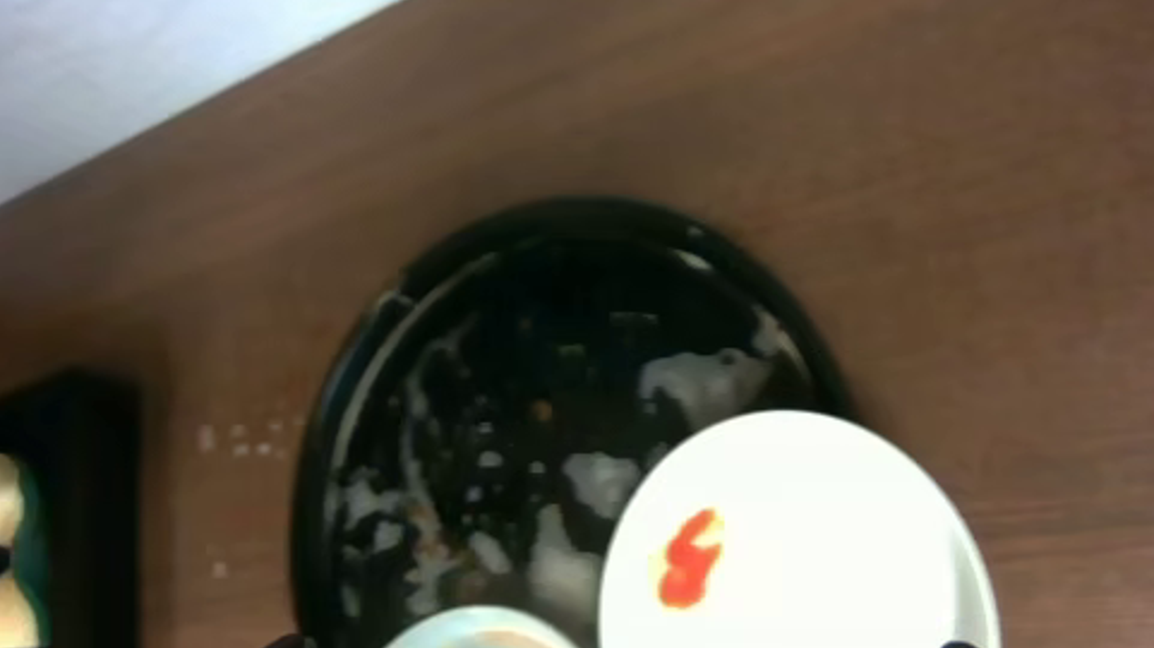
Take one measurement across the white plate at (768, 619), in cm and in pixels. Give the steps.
True size ≈ 17.9 cm
Opposite edges: (600, 619), (994, 619)
Size in the image = 994 − 600 = 394 px
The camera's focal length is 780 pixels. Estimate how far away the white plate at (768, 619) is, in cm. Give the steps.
Distance from the camera = focal length × true size / size in the image = 780 × 17.9 / 394 = 35.4 cm
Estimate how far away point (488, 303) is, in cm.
47.6
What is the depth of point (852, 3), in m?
0.40
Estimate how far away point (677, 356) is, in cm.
41.2
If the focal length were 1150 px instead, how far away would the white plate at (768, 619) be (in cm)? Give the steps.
Distance from the camera = focal length × true size / size in the image = 1150 × 17.9 / 394 = 52.2 cm
